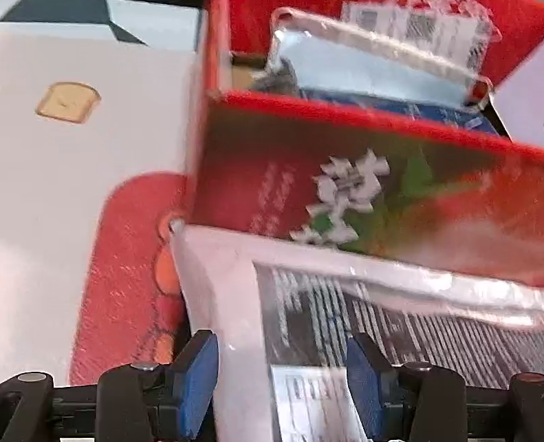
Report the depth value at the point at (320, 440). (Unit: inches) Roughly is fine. That's 6 in.
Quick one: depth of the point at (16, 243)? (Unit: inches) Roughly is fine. I'd estimate 10 in.
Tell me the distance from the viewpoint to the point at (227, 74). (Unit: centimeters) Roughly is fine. 19 cm.
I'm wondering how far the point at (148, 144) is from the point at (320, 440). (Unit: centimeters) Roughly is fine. Approximately 24 cm.
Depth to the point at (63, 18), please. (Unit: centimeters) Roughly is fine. The depth is 43 cm.
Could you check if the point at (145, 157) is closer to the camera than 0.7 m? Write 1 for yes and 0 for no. 1
